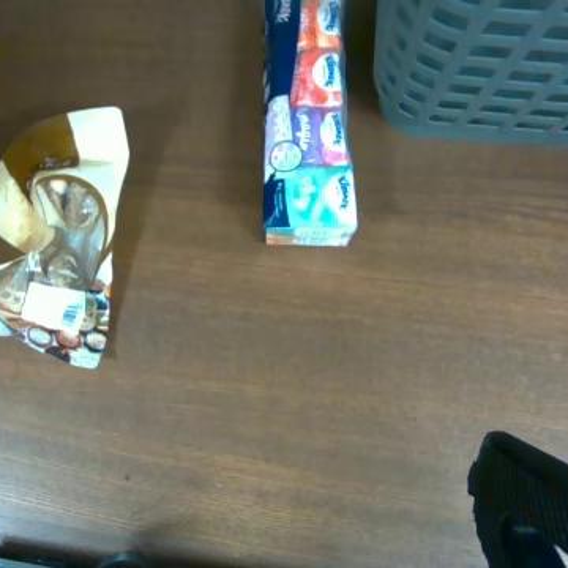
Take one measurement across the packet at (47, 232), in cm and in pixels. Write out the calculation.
True size ≈ 20.0 cm
Endpoints: (9, 335), (94, 109)
Size in pixels = √((94 - 9)² + (335 - 109)²) = 241 px
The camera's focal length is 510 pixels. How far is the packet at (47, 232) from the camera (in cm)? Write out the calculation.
Distance from the camera = focal length · true size / size in pixels = 510 · 20.0 / 241 = 42.3 cm
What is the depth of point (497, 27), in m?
0.31
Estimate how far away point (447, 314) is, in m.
0.43
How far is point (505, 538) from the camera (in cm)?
8.6
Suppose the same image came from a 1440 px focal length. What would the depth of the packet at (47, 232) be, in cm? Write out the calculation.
Distance from the camera = focal length · true size / size in pixels = 1440 · 20.0 / 241 = 119.5 cm
